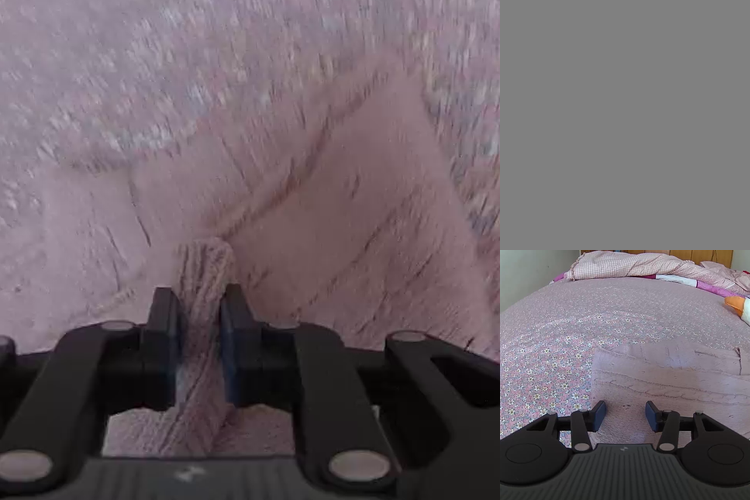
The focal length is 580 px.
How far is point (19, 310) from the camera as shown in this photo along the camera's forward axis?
0.820 ft

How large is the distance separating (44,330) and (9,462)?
172 mm

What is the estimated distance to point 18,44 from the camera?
1.350 ft

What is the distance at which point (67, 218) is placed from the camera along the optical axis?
264 millimetres

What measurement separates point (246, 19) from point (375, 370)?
0.240 meters

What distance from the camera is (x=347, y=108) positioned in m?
0.208

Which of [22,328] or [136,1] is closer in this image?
[22,328]

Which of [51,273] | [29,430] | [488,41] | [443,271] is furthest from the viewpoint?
[51,273]

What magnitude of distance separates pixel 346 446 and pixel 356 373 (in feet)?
0.067

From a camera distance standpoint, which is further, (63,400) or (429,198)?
(429,198)

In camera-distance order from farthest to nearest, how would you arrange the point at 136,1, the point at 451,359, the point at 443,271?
the point at 136,1 → the point at 443,271 → the point at 451,359

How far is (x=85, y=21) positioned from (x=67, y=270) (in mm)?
219

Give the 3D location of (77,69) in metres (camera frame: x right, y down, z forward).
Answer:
(-0.109, -0.114, 0.343)

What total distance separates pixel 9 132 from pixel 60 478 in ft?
1.107

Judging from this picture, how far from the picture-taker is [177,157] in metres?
0.251

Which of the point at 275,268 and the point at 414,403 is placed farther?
the point at 275,268

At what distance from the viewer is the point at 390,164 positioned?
0.187m

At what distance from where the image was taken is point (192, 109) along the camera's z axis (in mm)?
270

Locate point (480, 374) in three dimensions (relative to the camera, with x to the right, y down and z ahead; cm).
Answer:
(3.6, 2.0, 8.3)

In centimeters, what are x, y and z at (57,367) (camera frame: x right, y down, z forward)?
(-2.8, 1.8, 8.2)

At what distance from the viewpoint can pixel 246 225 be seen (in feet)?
0.647

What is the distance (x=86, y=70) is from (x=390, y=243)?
9.78 inches

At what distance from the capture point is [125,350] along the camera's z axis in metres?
0.097
